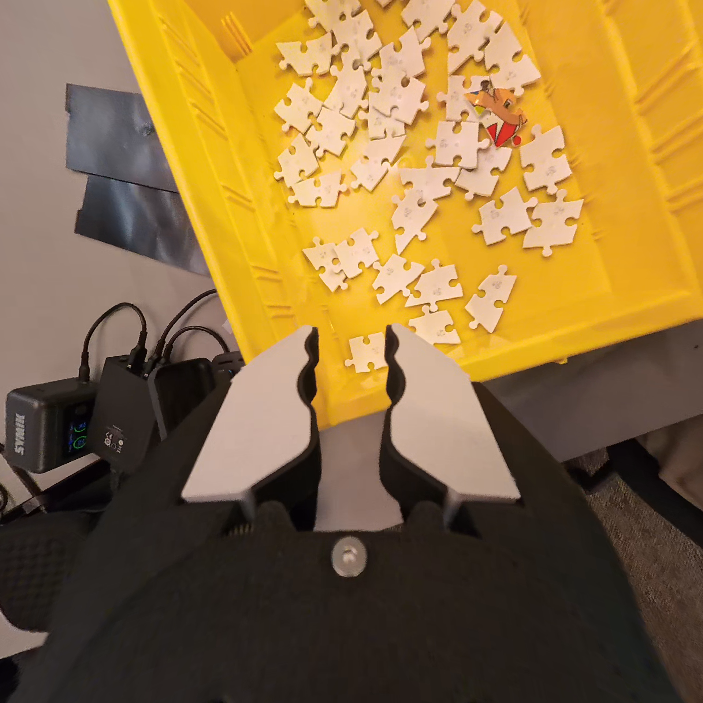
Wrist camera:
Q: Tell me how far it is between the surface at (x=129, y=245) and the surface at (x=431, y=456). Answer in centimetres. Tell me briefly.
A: The surface at (x=431, y=456) lies at a distance from the surface at (x=129, y=245) of about 34 centimetres.
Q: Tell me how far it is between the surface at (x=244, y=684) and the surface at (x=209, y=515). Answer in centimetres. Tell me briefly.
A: The surface at (x=209, y=515) lies at a distance from the surface at (x=244, y=684) of about 3 centimetres.
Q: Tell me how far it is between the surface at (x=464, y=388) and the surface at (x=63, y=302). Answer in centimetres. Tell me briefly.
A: The surface at (x=63, y=302) lies at a distance from the surface at (x=464, y=388) of about 41 centimetres.
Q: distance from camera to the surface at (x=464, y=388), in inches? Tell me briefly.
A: The surface at (x=464, y=388) has a depth from the camera of 4 inches.
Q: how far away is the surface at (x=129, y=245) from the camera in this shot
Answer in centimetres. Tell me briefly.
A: The camera is separated from the surface at (x=129, y=245) by 28 centimetres.
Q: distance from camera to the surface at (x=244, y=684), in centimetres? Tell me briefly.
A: The estimated depth of the surface at (x=244, y=684) from the camera is 4 centimetres.
